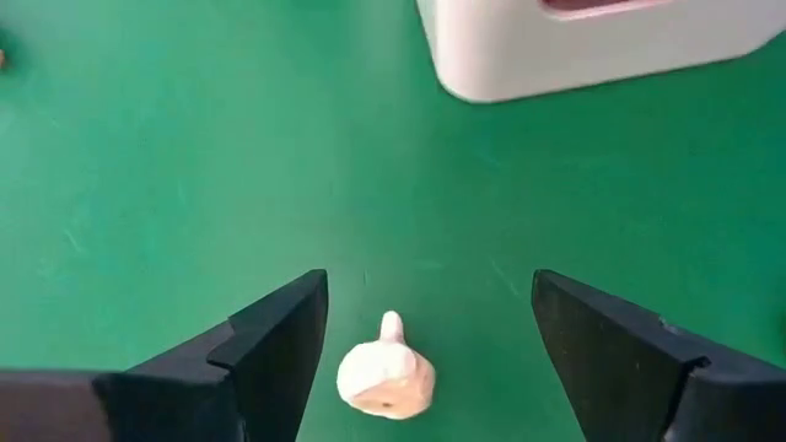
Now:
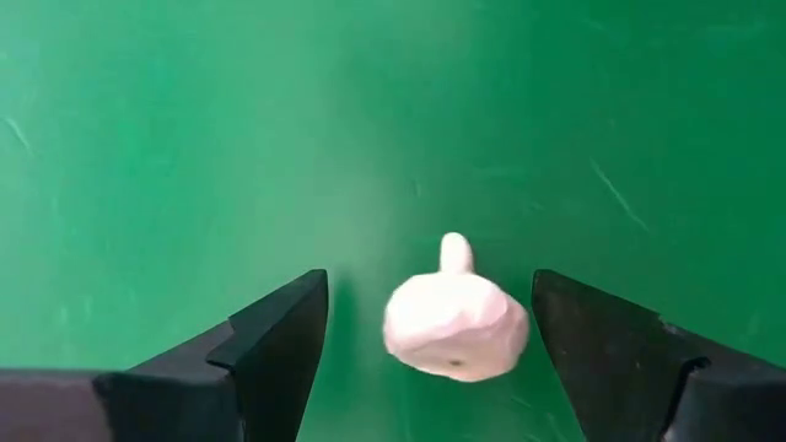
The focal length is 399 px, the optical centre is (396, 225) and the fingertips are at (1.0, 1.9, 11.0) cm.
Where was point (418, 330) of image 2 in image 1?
[359, 381]
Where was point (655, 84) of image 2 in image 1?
[534, 202]
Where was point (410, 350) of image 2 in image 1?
[355, 396]
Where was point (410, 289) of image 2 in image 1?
[355, 352]
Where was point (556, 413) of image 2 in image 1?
out of view
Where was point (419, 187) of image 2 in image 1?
[367, 277]
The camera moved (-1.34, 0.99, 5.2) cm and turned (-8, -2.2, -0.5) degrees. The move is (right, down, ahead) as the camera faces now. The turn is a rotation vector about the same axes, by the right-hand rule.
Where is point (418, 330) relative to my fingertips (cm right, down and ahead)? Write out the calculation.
Match in image 1: (359, 381)
Lens distortion: small
With the camera's turn undone = (359, 381) rotated by (8, 2.2, 0.5) degrees = (375, 319)
Parallax in x = 375 - 418 = -43 px
Pixels from centre = 375 - 396 = -21 px
Depth = (focal length · move right - pixels from centre · move ahead) / parallax = (399 · (-1.34) - (-21) · 5.2) / (-43) = (-534.66 - (-109.2)) / (-43) = -425.46 / (-43) = 9.9 cm
Right of the camera = (x - centre x) · depth / focal length = (418 - 396) · 9.9 / 399 = 0.5 cm
Down from the camera = (y - centre y) · depth / focal length = (330 - 225) · 9.9 / 399 = 2.6 cm
From the fingertips = (right, down, depth) - fingertips = (0.5, 2.6, 9.9) - (1.0, 1.9, 11.0) = (-0.5, 0.7, -1.1) cm
Between the fingers? yes
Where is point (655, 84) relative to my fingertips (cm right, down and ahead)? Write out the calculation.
Match in image 1: (534, 202)
Lens distortion: small
With the camera's turn undone = (534, 202) rotated by (8, 2.2, 0.5) degrees = (555, 146)
Parallax in x = 555 - 655 = -100 px
Pixels from centre = 555 - 396 = 159 px
Depth = (focal length · move right - pixels from centre · move ahead) / parallax = (399 · (-1.34) - 159 · 5.2) / (-100) = (-534.66 - 826.8) / (-100) = -1361.46 / (-100) = 13.6 cm
Right of the camera = (x - centre x) · depth / focal length = (655 - 396) · 13.6 / 399 = 8.8 cm
Down from the camera = (y - centre y) · depth / focal length = (84 - 225) · 13.6 / 399 = -4.8 cm
From the fingertips = (right, down, depth) - fingertips = (8.8, -4.8, 13.6) - (1.0, 1.9, 11.0) = (7.8, -6.7, 2.6) cm
Between the fingers? no
